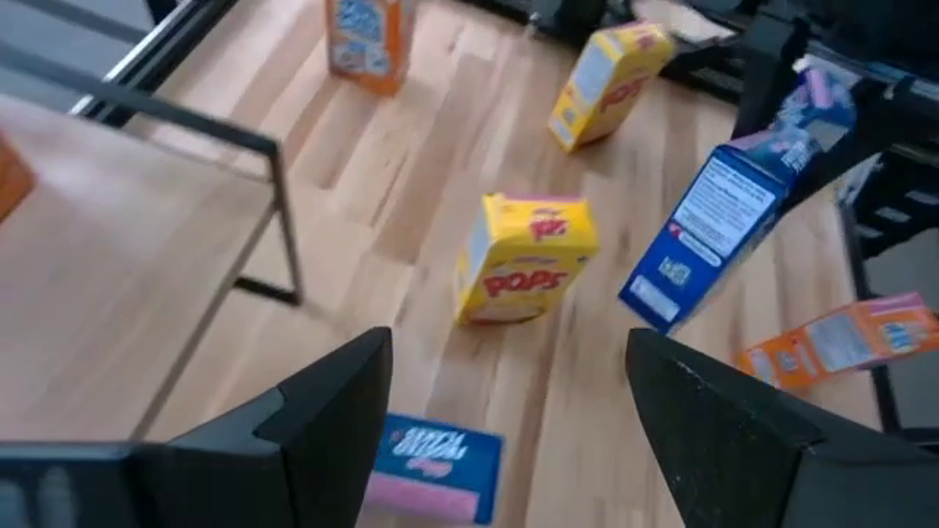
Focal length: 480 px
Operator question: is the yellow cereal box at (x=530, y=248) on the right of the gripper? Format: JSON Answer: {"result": true}
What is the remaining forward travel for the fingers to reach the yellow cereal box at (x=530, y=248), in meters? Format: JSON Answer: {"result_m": 0.184}
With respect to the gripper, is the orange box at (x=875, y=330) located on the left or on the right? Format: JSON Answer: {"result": "right"}
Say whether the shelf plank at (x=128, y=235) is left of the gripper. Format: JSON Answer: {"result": true}
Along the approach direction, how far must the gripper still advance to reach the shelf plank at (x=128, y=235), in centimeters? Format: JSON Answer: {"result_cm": 10.6}
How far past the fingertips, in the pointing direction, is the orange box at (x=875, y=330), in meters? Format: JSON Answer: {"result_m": 0.190}
